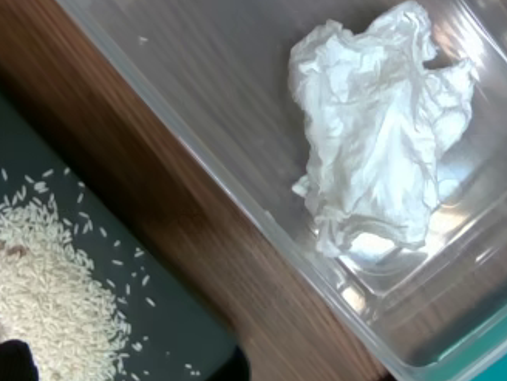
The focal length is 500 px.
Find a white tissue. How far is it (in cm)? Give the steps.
Position in the image: (388, 107)
Opposite edges: (379, 17), (387, 238)
Apparent span = sqrt((387 - 379)^2 + (238 - 17)^2) = 221 px
Actual span: about 11.5 cm
Depth = focal length * actual span / apparent span = 500 * 11.5 / 221 = 26.0 cm
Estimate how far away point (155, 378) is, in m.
0.321
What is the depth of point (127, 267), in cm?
31.2
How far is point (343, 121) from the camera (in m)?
0.268
